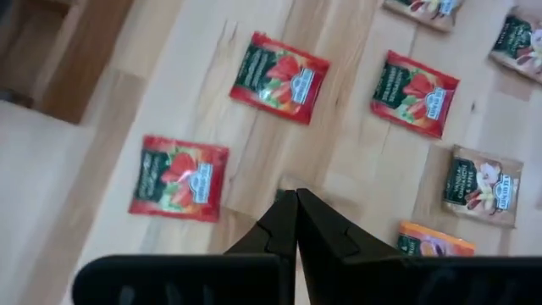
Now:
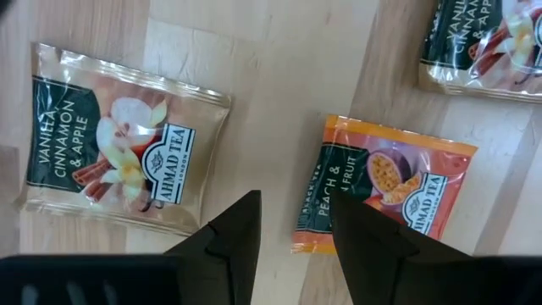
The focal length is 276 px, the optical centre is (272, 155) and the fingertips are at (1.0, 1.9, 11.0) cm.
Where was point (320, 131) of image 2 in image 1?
[398, 228]
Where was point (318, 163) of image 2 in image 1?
[396, 243]
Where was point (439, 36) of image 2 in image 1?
[450, 190]
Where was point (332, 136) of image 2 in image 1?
[404, 231]
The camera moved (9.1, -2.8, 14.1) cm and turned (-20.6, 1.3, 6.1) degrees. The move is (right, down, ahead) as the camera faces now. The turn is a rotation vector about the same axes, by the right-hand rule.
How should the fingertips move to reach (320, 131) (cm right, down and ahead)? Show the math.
Match in image 1: (398, 228)
Lens distortion: small
Corrected for the turn = (398, 228) rotated by (20.6, -1.3, -6.1) degrees = (390, 114)
Disparity in x = 390 − 320 = 70 px
Pixels from centre = 390 − 272 = 118 px
Depth = (focal length × move right − pixels from centre × move ahead) / disparity = (276 × 9.1 − 118 × 14.1) / 70 = (2511.6 − 1663.8) / 70 = 847.8 / 70 = 12.1 cm
Right of the camera = (x − centre x) × depth / focal length = (320 − 272) × 12.1 / 276 = 2.1 cm
Down from the camera = (y − centre y) × depth / focal length = (131 − 155) × 12.1 / 276 = -1.1 cm
Offset = (right, down, depth) − fingertips = (2.1, -1.1, 12.1) − (1.0, 1.9, 11.0) = (1.1, -3.0, 1.1) cm
If I closed now, would that point be between the fingertips? no
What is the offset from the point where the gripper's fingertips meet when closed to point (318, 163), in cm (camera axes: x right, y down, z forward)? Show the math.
Match in image 1: (396, 243)
Lens distortion: small
Corrected for the turn = (396, 243) rotated by (20.6, -1.3, -6.1) degrees = (387, 128)
Disparity in x = 387 − 318 = 69 px
Pixels from centre = 387 − 272 = 115 px
Depth = (focal length × move right − pixels from centre × move ahead) / disparity = (276 × 9.1 − 115 × 14.1) / 69 = (2511.6 − 1621.5) / 69 = 890.1 / 69 = 12.9 cm
Right of the camera = (x − centre x) × depth / focal length = (318 − 272) × 12.9 / 276 = 2.1 cm
Down from the camera = (y − centre y) × depth / focal length = (163 − 155) × 12.9 / 276 = 0.4 cm
Offset = (right, down, depth) − fingertips = (2.1, 0.4, 12.9) − (1.0, 1.9, 11.0) = (1.1, -1.5, 1.9) cm
If I closed now, would that point be between the fingertips? no
